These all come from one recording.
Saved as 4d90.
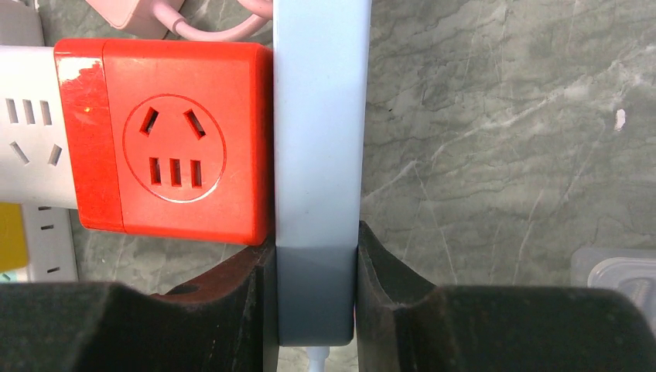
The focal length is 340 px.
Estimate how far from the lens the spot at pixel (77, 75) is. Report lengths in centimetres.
9.4 cm
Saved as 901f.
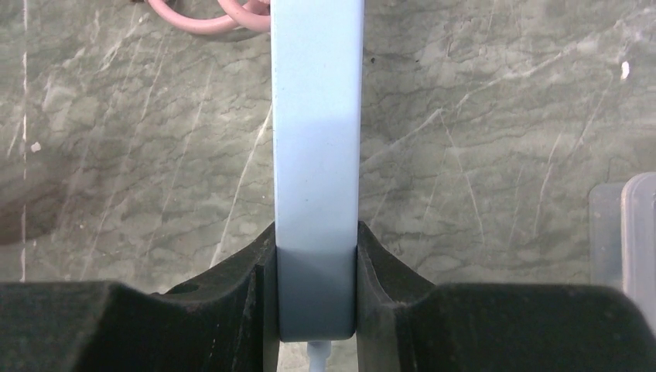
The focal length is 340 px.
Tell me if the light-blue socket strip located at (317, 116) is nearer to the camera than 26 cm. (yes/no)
yes
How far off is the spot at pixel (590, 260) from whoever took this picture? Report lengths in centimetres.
15.4 cm
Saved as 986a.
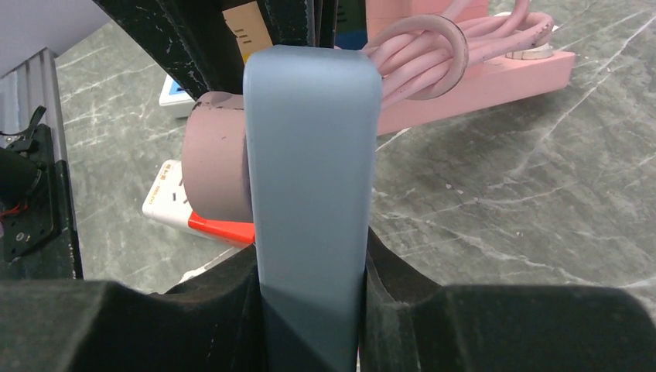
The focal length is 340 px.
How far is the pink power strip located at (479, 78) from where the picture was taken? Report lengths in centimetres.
22.7 cm
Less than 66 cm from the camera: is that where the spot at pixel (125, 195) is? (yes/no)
yes
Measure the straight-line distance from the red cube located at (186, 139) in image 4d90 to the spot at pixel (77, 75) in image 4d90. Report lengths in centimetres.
3.6 cm
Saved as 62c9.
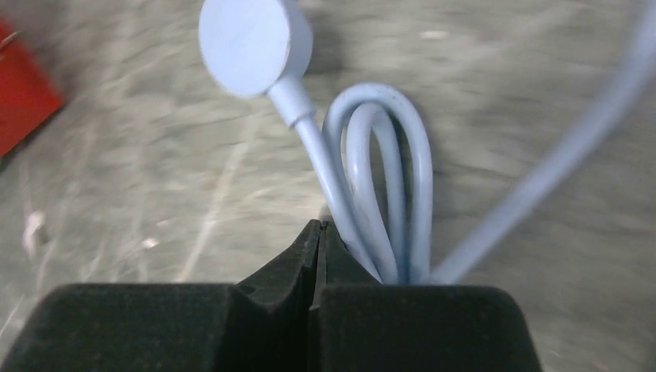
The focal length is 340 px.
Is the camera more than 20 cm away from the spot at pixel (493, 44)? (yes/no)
no
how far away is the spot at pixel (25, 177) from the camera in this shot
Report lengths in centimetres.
19.2 cm
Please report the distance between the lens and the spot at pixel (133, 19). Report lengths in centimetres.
15.4 cm
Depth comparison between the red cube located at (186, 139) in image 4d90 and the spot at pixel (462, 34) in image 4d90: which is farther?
the spot at pixel (462, 34) in image 4d90
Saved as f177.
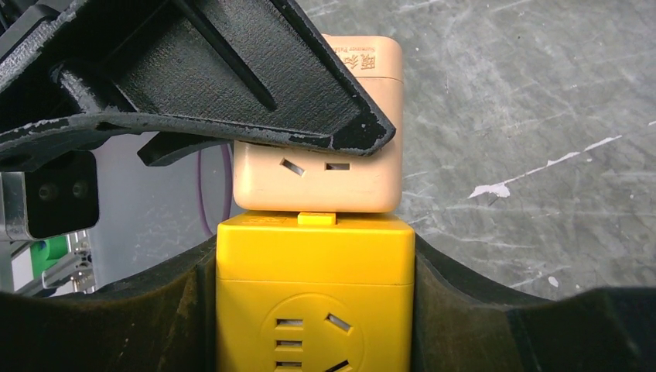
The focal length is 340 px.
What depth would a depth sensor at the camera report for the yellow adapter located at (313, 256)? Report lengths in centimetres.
9.2 cm
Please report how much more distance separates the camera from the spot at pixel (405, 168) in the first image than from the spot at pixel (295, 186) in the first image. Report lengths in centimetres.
6.1 cm
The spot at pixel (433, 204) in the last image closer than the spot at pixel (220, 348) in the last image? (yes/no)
no
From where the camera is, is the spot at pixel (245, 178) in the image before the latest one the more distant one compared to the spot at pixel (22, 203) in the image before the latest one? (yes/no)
no
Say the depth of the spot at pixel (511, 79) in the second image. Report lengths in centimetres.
16.2 cm
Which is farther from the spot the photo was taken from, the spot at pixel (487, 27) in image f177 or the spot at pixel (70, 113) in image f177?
the spot at pixel (487, 27) in image f177
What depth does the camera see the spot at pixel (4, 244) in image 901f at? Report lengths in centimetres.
21.4 cm
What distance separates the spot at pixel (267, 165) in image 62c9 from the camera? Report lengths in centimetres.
15.5 cm
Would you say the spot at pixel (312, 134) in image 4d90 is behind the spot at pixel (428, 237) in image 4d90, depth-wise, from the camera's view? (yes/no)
no
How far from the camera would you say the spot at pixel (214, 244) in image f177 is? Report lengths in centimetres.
10.9 cm
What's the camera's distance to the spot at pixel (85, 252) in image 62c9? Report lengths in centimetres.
19.4 cm
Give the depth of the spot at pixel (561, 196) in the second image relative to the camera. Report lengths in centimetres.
15.7 cm
